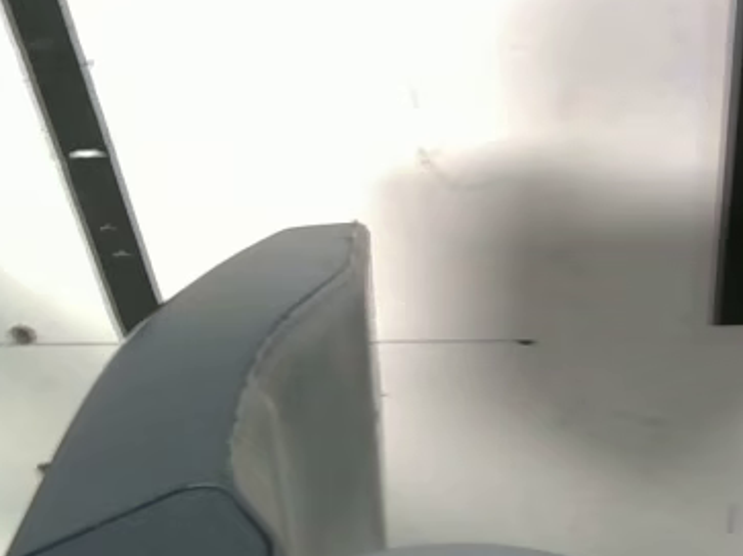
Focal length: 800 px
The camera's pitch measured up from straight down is 31°.
